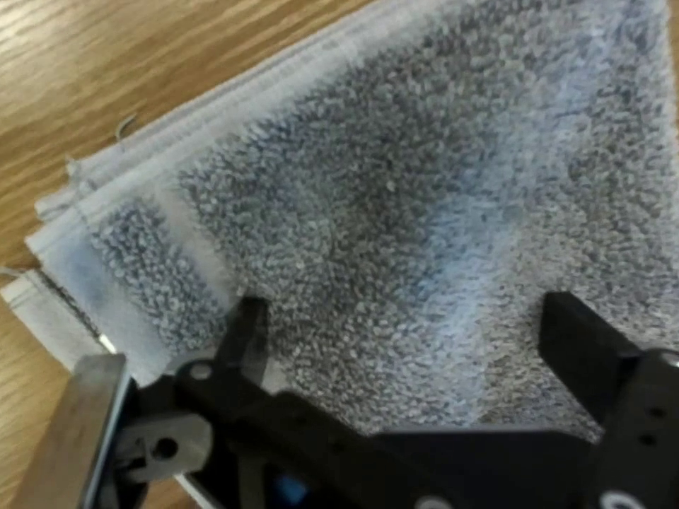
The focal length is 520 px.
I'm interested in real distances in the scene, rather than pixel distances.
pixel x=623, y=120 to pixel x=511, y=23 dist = 0.046m.
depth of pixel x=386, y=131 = 0.147m.
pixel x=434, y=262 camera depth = 0.162m.
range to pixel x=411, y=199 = 0.154m.
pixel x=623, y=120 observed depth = 0.158m.
